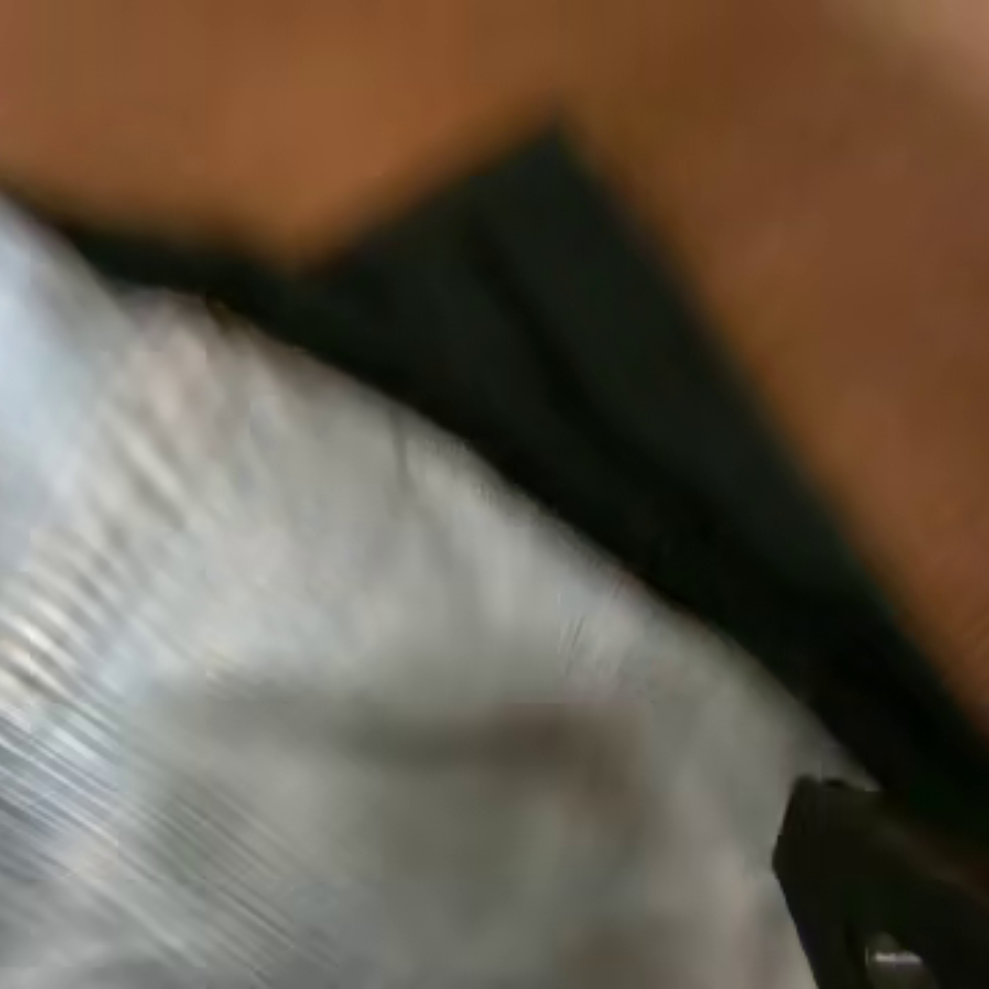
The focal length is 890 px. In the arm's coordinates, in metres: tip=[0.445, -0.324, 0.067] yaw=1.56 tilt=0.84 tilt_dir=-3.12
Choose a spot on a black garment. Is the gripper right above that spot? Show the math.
Black garment: pixel (501, 311)
Going straight down, the gripper lands at: (390, 843)
Offset right in the picture ≈ 0.026 m
Offset up in the picture ≈ 0.116 m
Picture right, in the arm's axes = (cos(yaw), sin(yaw)) = (cos(1.56), sin(1.56)) = (0.011, 1.000)
Picture up, in the arm's axes = (-sin(yaw), cos(yaw)) = (-1.000, 0.011)
Move = offset right × picture right + offset up × picture up = 0.026 × (0.011, 1.000) + 0.116 × (-1.000, 0.011) = (-0.116, 0.027) m
Target = tip + move = (0.445, -0.324) + (-0.116, 0.027) = (0.329, -0.297) m
Distance to move = √((-0.116)² + 0.027²) = 0.119 m
Lined up (within 0.02 m)? 0.119 ≥ 0.02, so no
